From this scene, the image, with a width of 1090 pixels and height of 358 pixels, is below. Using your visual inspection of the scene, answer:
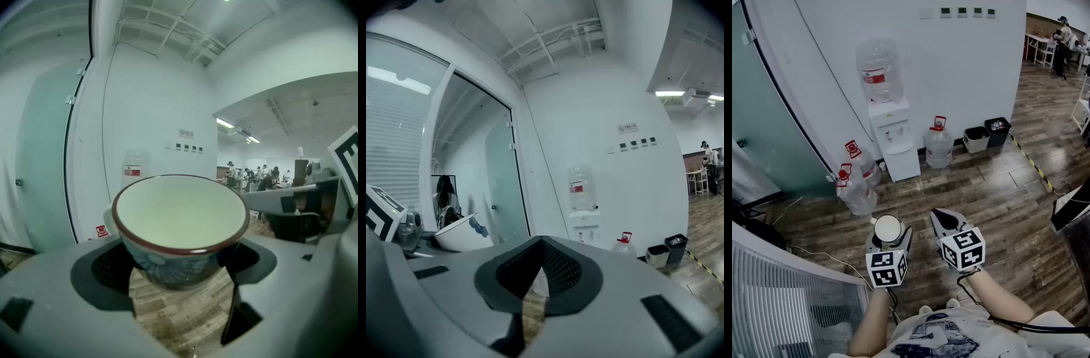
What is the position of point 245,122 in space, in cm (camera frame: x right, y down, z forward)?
(297.9, -254.1, 398.0)

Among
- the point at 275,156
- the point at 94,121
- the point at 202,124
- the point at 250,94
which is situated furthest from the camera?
the point at 275,156

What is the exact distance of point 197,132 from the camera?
1.521 m

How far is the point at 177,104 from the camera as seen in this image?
130.7 centimetres

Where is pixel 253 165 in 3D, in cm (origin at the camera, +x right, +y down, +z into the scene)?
(441.6, -76.9, 549.6)

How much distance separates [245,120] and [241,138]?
1041mm

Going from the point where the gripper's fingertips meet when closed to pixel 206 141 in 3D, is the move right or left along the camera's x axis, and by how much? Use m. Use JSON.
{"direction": "right", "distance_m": 0.426}

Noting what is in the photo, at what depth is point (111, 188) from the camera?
102.4 cm

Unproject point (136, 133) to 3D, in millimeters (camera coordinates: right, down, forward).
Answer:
(-482, -516, 1102)

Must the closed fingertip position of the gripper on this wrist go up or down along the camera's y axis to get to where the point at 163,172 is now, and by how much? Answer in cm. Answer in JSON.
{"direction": "up", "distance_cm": 13.8}

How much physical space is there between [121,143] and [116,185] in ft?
1.490

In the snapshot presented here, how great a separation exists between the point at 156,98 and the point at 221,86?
1167 mm

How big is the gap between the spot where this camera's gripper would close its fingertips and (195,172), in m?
1.497

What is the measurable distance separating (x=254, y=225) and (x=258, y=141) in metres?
4.787

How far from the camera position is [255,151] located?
5353 millimetres

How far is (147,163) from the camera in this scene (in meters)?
1.000

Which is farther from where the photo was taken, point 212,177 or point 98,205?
point 212,177

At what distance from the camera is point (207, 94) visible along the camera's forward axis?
1.554 meters

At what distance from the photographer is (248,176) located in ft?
17.425

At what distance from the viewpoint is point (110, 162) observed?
996 mm

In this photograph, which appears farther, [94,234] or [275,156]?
[275,156]

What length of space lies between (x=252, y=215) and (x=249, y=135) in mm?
3476

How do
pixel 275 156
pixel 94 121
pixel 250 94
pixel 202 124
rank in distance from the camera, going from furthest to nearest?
pixel 275 156, pixel 202 124, pixel 250 94, pixel 94 121

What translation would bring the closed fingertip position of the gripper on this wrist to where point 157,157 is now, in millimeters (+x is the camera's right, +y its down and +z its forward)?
(-268, -316, 1153)

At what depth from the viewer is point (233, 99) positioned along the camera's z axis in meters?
1.238

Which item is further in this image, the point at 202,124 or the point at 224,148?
the point at 224,148

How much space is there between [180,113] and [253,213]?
2882 mm
